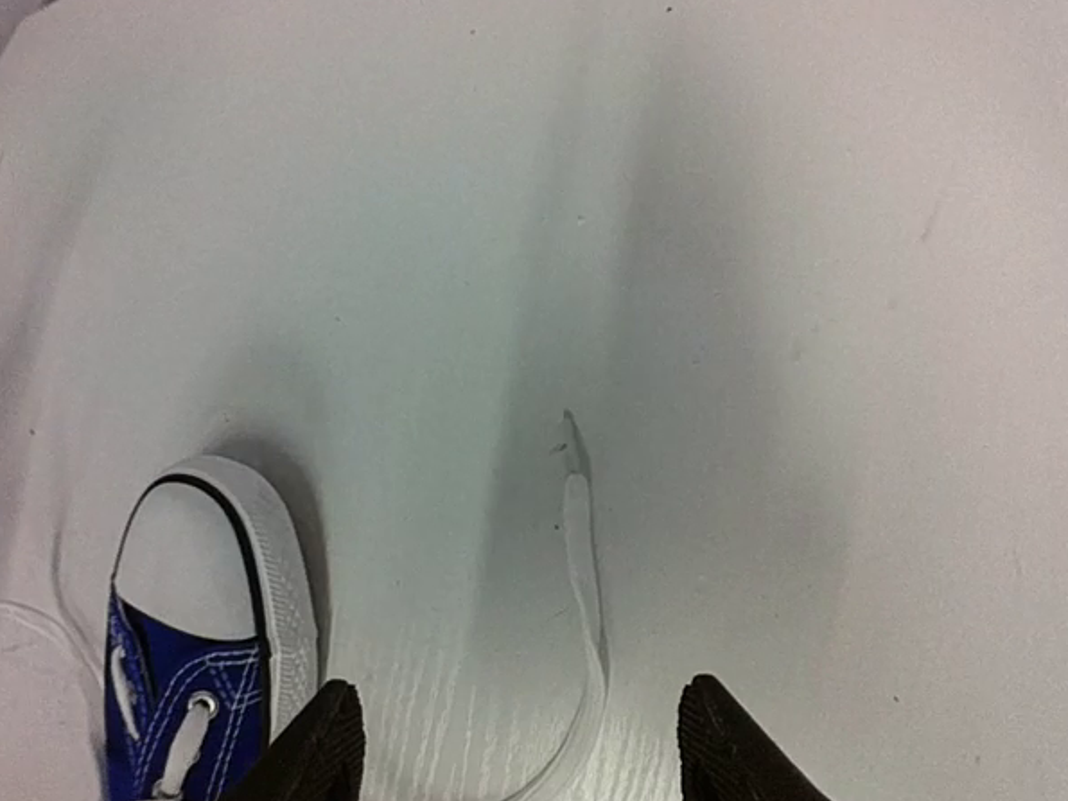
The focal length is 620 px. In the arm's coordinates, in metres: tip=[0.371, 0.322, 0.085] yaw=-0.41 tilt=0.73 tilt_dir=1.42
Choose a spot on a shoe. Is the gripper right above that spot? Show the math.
Shoe: pixel (209, 661)
Where the gripper would land: (596, 631)
Error right in the picture: about -0.109 m
Error up in the picture: about -0.012 m
Picture right, in the arm's axes = (cos(yaw), sin(yaw)) = (cos(-0.41), sin(-0.41)) = (0.917, -0.399)
Picture up, in the arm's axes = (-sin(yaw), cos(yaw)) = (0.399, 0.917)
Move = error right * picture right + error up * picture up = -0.109 * (0.917, -0.399) + (-0.012) * (0.399, 0.917) = (-0.105, 0.032) m
Target = tip + move = (0.371, 0.322) + (-0.105, 0.032) = (0.266, 0.354) m
Length of the move = sqrt((-0.105)^2 + 0.032^2) = 0.110 m
Lined up (within 0.02 m)? 0.110 >= 0.02, so no
